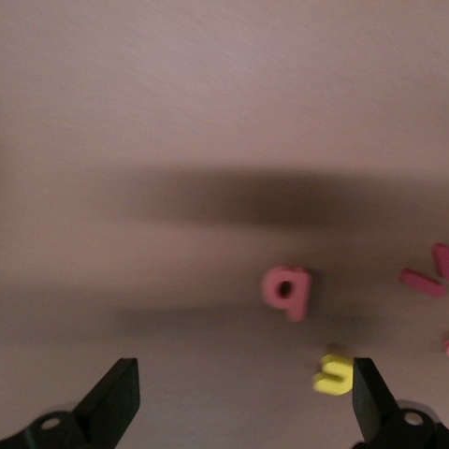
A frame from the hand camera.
What distance along the pointing axis separates the jaws from the pink foam letter located at (286,284)? Answer in centimetres. Round it. Format: JSON
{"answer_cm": 5}
Which way should I jog the tool to line it up with the pink foam letter located at (286,284), left or right? Format: JSON
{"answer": "right"}
